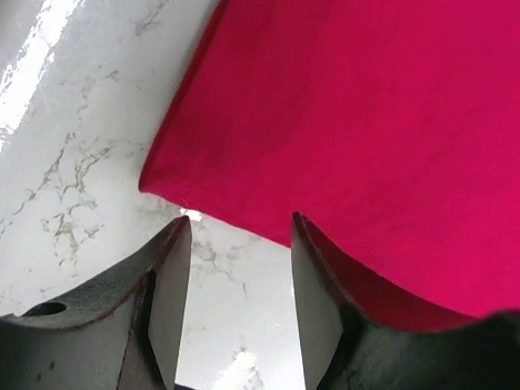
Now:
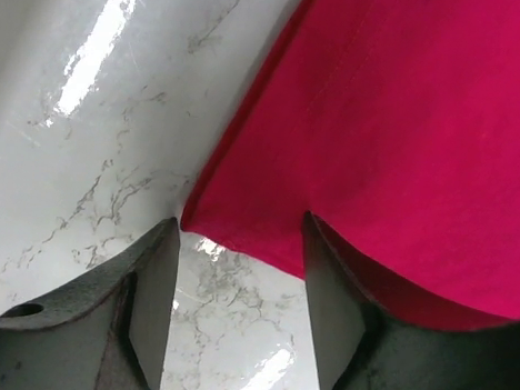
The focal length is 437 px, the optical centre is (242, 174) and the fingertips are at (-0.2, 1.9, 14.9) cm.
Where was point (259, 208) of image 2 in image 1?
[205, 167]
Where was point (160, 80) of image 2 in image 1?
[113, 60]
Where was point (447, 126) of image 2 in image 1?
[350, 88]
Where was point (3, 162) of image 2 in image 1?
out of view
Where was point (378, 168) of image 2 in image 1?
[300, 127]
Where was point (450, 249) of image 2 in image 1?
[365, 194]
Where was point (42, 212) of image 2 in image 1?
[11, 186]
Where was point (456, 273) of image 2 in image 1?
[372, 215]
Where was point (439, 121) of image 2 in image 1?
[344, 85]
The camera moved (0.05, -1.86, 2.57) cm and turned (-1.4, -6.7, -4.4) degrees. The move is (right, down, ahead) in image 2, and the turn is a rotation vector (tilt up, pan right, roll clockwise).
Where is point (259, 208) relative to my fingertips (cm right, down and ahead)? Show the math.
Match in image 1: (205, 167)
Lens distortion: small
Corrected for the turn = (205, 167) rotated by (1.4, 6.7, 4.4) degrees = (257, 155)
Parallax in y = 155 - 208 = -53 px
Pixels from centre = 155 - 174 = -19 px
Depth = (focal length · move down - pixels from centre · move ahead) / parallax = (437 · (-1.86) - (-19) · 2.57) / (-53) = (-812.82 - (-48.83)) / (-53) = -763.99 / (-53) = 14.4 cm
Right of the camera = (x - centre x) · depth / focal length = (259 - 242) · 14.4 / 437 = 0.6 cm
Down from the camera = (y - centre y) · depth / focal length = (208 - 174) · 14.4 / 437 = 1.1 cm
Offset = (right, down, depth) - fingertips = (0.6, 1.1, 14.4) - (-0.2, 1.9, 14.9) = (0.8, -0.8, -0.5) cm
Between the fingers? yes
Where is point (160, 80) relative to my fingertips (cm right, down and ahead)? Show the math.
Match in image 1: (113, 60)
Lens distortion: small
Corrected for the turn = (113, 60) rotated by (1.4, 6.7, 4.4) degrees = (175, 44)
Parallax in y = 44 - 80 = -36 px
Pixels from centre = 44 - 174 = -130 px
Depth = (focal length · move down - pixels from centre · move ahead) / parallax = (437 · (-1.86) - (-130) · 2.57) / (-36) = (-812.82 - (-334.1)) / (-36) = -478.72 / (-36) = 13.3 cm
Right of the camera = (x - centre x) · depth / focal length = (160 - 242) · 13.3 / 437 = -2.5 cm
Down from the camera = (y - centre y) · depth / focal length = (80 - 174) · 13.3 / 437 = -2.9 cm
Offset = (right, down, depth) - fingertips = (-2.5, -2.9, 13.3) - (-0.2, 1.9, 14.9) = (-2.3, -4.8, -1.6) cm
Between the fingers? no
